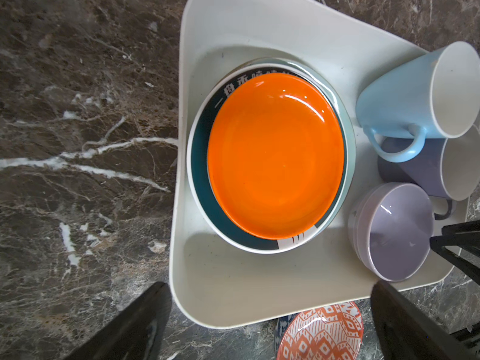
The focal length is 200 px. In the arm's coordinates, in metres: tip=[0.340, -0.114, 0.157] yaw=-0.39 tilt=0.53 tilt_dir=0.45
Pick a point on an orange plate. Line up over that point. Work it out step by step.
Orange plate: at (275, 148)
Going straight down, the gripper lands at: (226, 227)
Offset right in the picture ≈ 0.051 m
Offset up in the picture ≈ 0.071 m
Picture right, in the arm's axes = (cos(yaw), sin(yaw)) = (cos(-0.39), sin(-0.39)) = (0.925, -0.380)
Picture up, in the arm's axes = (-sin(yaw), cos(yaw)) = (0.380, 0.925)
Move = offset right × picture right + offset up × picture up = 0.051 × (0.925, -0.380) + 0.071 × (0.380, 0.925) = (0.074, 0.046) m
Target = tip + move = (0.340, -0.114) + (0.074, 0.046) = (0.414, -0.068) m
Distance to move = √(0.074² + 0.046²) = 0.087 m
Lined up already (within 0.02 m)? 0.087 ≥ 0.02, so no
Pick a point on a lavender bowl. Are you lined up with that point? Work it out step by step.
Lavender bowl: at (390, 224)
Going straight down, the gripper lands at: (226, 227)
Offset right in the picture ≈ 0.241 m
Offset up in the picture ≈ -0.029 m
Picture right, in the arm's axes = (cos(yaw), sin(yaw)) = (cos(-0.39), sin(-0.39)) = (0.925, -0.380)
Picture up, in the arm's axes = (-sin(yaw), cos(yaw)) = (0.380, 0.925)
Move = offset right × picture right + offset up × picture up = 0.241 × (0.925, -0.380) + (-0.029) × (0.380, 0.925) = (0.212, -0.118) m
Target = tip + move = (0.340, -0.114) + (0.212, -0.118) = (0.552, -0.232) m
Distance to move = √(0.212² + (-0.118)²) = 0.243 m
Lined up (within 0.02 m)? 0.243 ≥ 0.02, so no
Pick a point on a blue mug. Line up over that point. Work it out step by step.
Blue mug: at (422, 101)
Going straight down, the gripper lands at: (226, 227)
Offset right in the picture ≈ 0.174 m
Offset up in the picture ≈ 0.109 m
Picture right, in the arm's axes = (cos(yaw), sin(yaw)) = (cos(-0.39), sin(-0.39)) = (0.925, -0.380)
Picture up, in the arm's axes = (-sin(yaw), cos(yaw)) = (0.380, 0.925)
Move = offset right × picture right + offset up × picture up = 0.174 × (0.925, -0.380) + 0.109 × (0.380, 0.925) = (0.202, 0.035) m
Target = tip + move = (0.340, -0.114) + (0.202, 0.035) = (0.542, -0.079) m
Distance to move = √(0.202² + 0.035²) = 0.205 m
Lined up already (within 0.02 m)? 0.205 ≥ 0.02, so no
